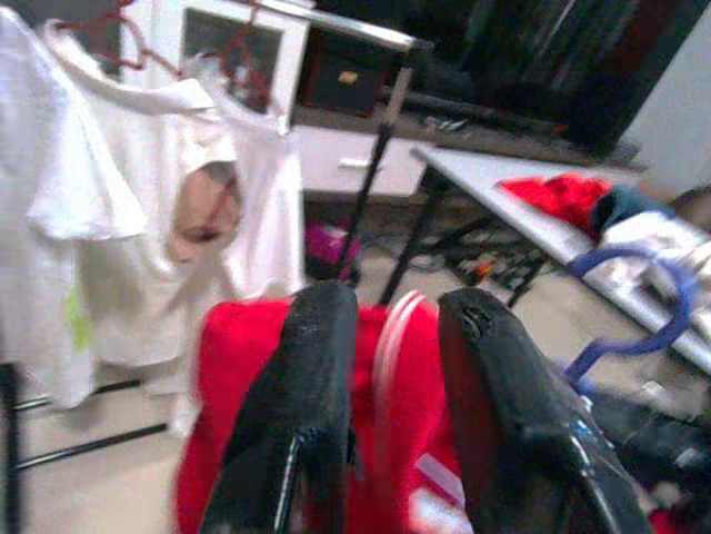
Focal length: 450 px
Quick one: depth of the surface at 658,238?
about 0.744 metres
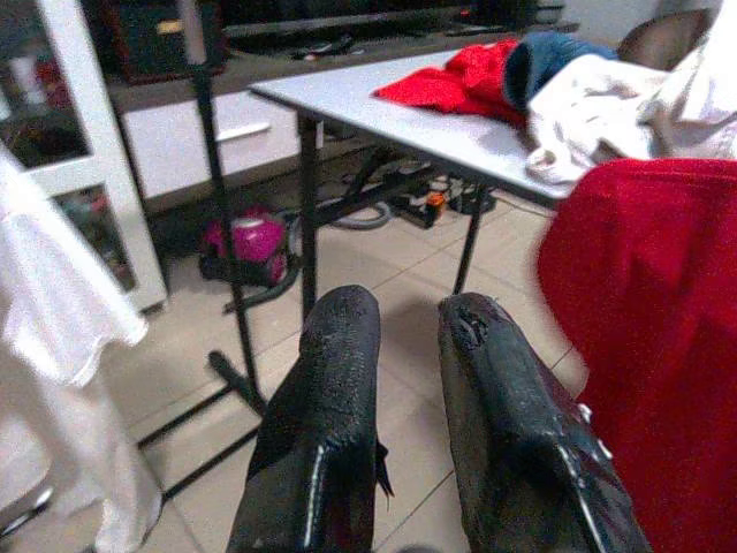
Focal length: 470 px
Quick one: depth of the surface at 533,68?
about 0.510 metres
